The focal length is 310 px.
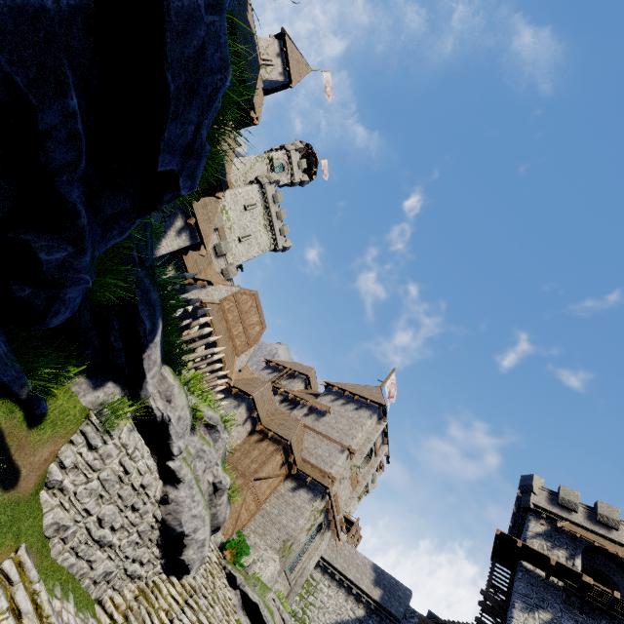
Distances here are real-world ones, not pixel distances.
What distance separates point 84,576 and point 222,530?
1352 cm

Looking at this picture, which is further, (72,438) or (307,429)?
(307,429)

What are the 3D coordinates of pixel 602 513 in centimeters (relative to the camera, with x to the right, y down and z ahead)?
(2353, 1633, 2531)

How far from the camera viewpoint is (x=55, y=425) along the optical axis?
659 centimetres

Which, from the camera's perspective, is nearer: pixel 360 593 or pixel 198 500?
pixel 198 500

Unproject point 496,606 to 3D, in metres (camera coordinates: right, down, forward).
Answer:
(13.88, 22.16, 23.44)

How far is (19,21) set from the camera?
1.83m

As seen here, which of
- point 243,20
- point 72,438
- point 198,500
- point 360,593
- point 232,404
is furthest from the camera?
point 360,593

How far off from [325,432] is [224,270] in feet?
69.8

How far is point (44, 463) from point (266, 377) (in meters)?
28.9

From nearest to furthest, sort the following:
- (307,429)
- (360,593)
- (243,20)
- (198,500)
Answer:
(198,500)
(243,20)
(307,429)
(360,593)

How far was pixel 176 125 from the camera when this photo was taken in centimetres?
255

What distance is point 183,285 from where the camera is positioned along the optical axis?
21.0 meters

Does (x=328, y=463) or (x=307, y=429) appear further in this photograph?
(x=307, y=429)

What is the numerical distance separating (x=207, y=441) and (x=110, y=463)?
366 centimetres

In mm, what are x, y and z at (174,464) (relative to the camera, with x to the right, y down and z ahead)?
(-4242, 4692, 9594)

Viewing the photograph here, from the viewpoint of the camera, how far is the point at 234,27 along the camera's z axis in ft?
34.7

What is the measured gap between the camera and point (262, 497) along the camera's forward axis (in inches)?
868

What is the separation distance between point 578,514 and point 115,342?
1434 inches

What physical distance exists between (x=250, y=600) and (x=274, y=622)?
2.12 metres

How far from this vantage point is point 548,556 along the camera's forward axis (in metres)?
22.4

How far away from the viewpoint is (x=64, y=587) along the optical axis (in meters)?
7.12

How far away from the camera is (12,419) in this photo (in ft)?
18.5
